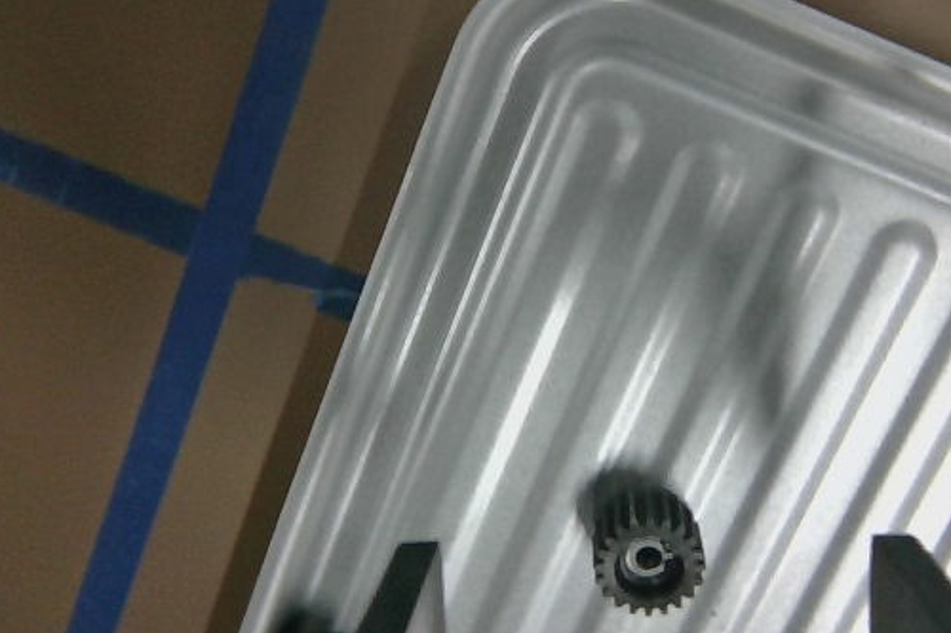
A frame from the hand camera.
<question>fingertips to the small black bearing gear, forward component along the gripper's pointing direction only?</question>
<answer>1.0 cm.</answer>
